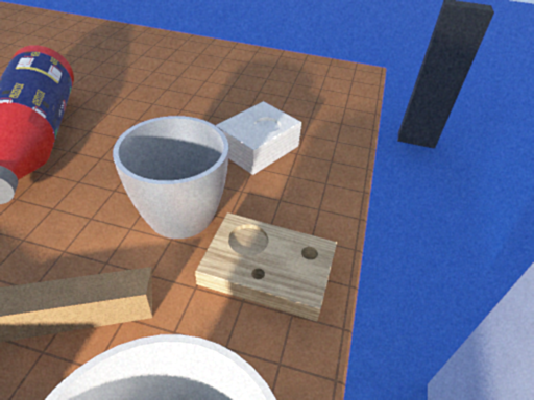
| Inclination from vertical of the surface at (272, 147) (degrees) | 0 degrees |
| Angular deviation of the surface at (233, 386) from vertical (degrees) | 8 degrees |
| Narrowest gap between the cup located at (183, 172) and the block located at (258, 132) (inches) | 1.7 in |
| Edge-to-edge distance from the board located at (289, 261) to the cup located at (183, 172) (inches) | 0.3 in |
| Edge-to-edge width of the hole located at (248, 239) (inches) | 1.2 in |
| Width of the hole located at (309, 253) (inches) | 0.5 in |
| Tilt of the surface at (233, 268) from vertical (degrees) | 90 degrees |
